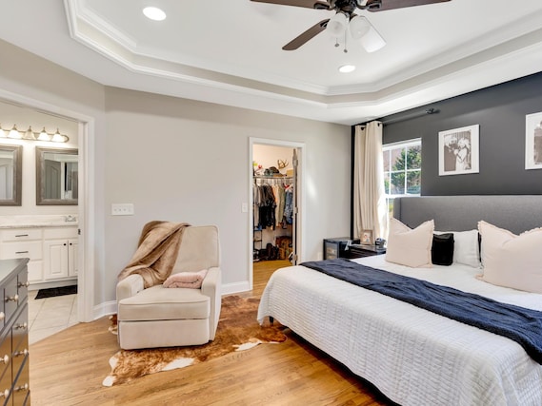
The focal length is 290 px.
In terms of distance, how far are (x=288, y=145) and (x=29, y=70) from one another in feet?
9.43

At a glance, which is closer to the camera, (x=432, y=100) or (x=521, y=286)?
(x=521, y=286)

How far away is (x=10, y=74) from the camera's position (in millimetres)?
2278

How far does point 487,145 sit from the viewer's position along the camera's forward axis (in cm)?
314

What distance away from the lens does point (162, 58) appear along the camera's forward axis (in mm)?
2835

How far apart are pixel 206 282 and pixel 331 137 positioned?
122 inches

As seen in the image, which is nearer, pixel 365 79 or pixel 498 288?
pixel 498 288

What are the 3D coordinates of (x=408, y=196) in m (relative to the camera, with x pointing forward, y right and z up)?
(3.97, 1.87, 0.09)

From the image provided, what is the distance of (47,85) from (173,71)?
1.07 m

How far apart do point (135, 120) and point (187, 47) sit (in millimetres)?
1046

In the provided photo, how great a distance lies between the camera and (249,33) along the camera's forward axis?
2486 millimetres

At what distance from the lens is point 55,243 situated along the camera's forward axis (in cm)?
390

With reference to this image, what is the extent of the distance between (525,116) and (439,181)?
1029 millimetres

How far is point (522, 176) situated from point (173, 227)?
3559mm

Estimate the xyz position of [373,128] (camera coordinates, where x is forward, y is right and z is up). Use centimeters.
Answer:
(431, 152, 110)

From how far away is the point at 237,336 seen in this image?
2638 mm

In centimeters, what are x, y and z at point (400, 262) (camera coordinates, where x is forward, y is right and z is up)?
(292, 130, -60)

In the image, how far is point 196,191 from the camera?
142 inches

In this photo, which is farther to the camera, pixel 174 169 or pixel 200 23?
pixel 174 169

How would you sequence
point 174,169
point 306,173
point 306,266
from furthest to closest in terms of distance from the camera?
point 306,173
point 174,169
point 306,266

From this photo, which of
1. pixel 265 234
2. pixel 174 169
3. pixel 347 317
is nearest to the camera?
pixel 347 317

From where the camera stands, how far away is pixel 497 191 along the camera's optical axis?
3.05 metres

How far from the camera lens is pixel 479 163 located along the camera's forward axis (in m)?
3.20
